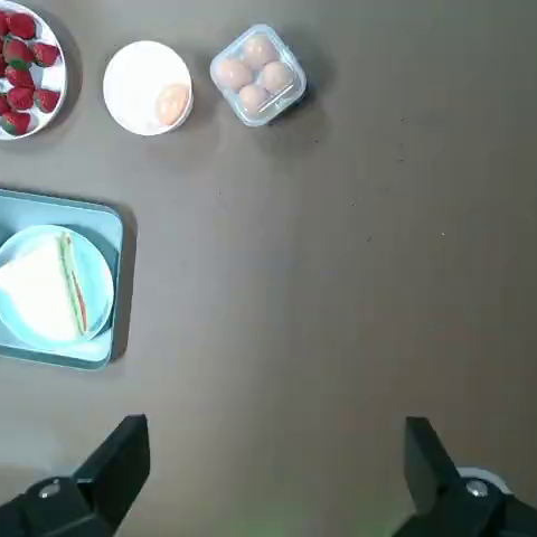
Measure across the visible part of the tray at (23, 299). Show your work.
Real span ≈ 25.4 cm
Opposite edges: (15, 357), (39, 195)
Span in pixels = √((39 - 15)² + (357 - 195)²) = 164 px
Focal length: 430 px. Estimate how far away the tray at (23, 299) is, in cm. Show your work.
Distance from the camera = focal length × real span / span in pixels = 430 × 25.4 / 164 = 66.6 cm
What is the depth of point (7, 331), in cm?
66.1
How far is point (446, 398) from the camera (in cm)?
64.3
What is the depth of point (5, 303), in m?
0.633
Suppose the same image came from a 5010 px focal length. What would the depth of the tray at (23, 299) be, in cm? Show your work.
Distance from the camera = focal length × real span / span in pixels = 5010 × 25.4 / 164 = 775.9 cm
